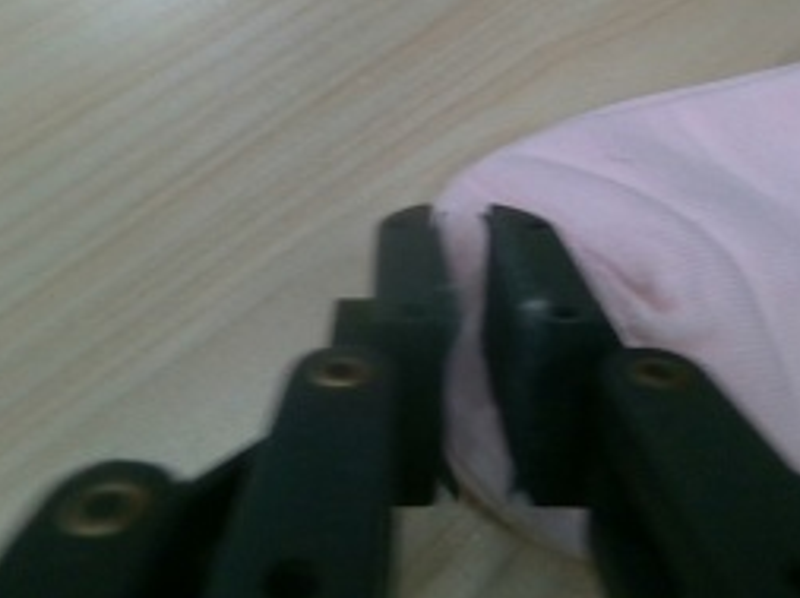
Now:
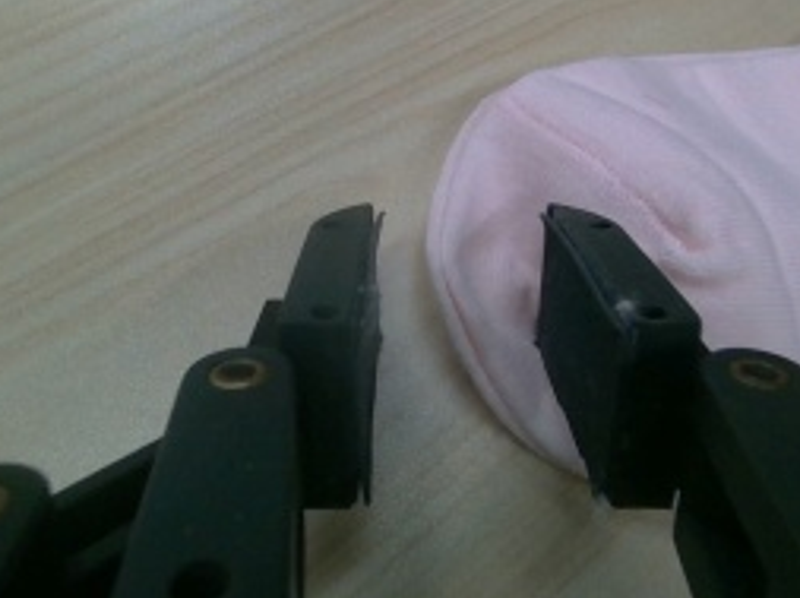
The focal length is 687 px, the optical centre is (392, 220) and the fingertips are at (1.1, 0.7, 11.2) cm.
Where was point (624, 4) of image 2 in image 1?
[603, 42]
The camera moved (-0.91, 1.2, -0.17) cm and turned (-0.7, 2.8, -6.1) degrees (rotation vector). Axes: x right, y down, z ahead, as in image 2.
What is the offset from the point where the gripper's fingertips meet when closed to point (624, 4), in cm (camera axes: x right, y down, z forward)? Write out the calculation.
In image 1: (603, 42)
Lens distortion: small
Without the rotation = (603, 42) rotated by (0.7, -2.8, 6.1) degrees = (585, 57)
Disparity in y = 57 - 4 = 53 px
Pixels from centre = 57 - 220 = -163 px
Depth = (focal length * move down - pixels from centre * move ahead) / disparity = (687 * 1.2 - (-163) * (-0.17)) / 53 = (824.4 - 27.71) / 53 = 796.69 / 53 = 15.0 cm
Right of the camera = (x - centre x) * depth / focal length = (624 - 392) * 15.0 / 687 = 5.1 cm
Down from the camera = (y - centre y) * depth / focal length = (4 - 220) * 15.0 / 687 = -4.7 cm
From the fingertips = (right, down, depth) - fingertips = (5.1, -4.7, 15.0) - (1.1, 0.7, 11.2) = (4.0, -5.4, 3.8) cm
If I closed now, would that point be between the fingertips? no
